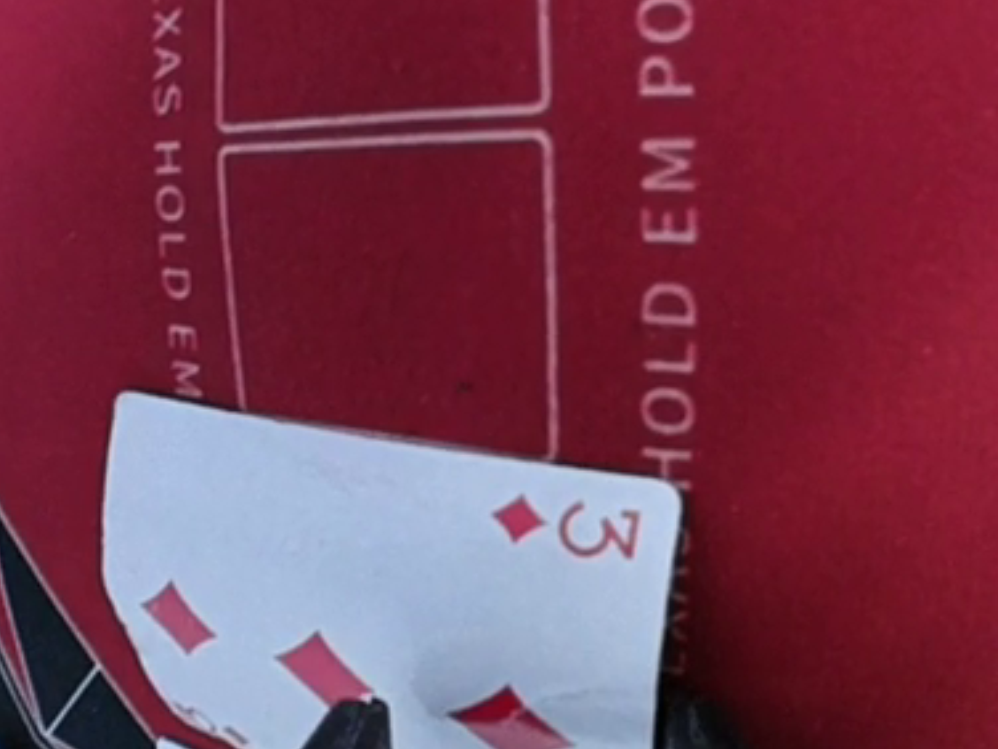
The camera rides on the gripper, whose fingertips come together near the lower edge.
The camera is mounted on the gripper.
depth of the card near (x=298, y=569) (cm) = 11.1
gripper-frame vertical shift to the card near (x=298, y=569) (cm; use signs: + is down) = -0.5
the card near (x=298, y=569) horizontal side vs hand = left
